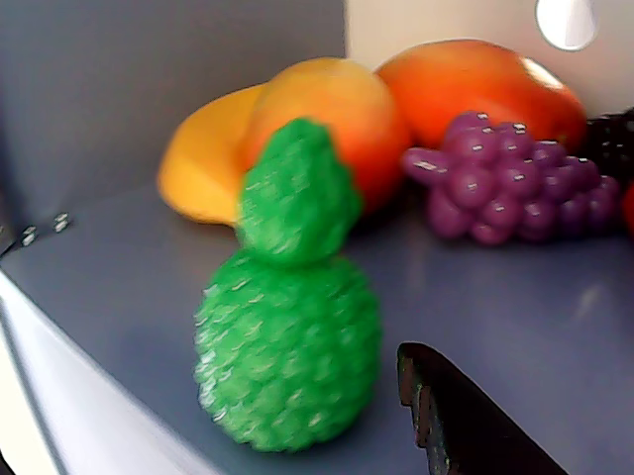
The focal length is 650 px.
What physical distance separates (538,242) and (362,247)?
0.067 meters

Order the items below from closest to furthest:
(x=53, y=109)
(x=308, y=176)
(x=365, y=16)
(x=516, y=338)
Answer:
(x=308, y=176) → (x=516, y=338) → (x=53, y=109) → (x=365, y=16)

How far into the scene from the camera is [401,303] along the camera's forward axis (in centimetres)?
20.9

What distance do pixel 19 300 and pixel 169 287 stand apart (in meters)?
0.057

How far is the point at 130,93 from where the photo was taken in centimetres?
29.2

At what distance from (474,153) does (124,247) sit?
0.140 metres

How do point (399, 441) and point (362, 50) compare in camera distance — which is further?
point (362, 50)

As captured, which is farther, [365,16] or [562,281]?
[365,16]

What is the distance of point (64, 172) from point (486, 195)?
0.183 meters

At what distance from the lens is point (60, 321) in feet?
0.686

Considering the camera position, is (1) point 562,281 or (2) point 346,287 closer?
(2) point 346,287

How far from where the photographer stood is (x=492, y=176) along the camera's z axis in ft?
0.713

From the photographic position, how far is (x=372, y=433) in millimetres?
154

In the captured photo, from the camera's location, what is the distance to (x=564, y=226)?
23.2cm

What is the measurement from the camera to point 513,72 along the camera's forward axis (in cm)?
26.7

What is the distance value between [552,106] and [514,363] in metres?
0.123

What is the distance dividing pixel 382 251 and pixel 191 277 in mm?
70

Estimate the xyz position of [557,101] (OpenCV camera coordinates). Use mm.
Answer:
(88, -54, 259)

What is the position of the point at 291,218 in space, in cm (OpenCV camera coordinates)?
(-0.9, -0.3, 12.8)

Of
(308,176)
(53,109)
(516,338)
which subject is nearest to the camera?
(308,176)

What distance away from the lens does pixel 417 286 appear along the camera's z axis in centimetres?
21.8

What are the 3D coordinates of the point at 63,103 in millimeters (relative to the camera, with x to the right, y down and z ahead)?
(-118, -56, 270)

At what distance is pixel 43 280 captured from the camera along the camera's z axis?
0.234 metres
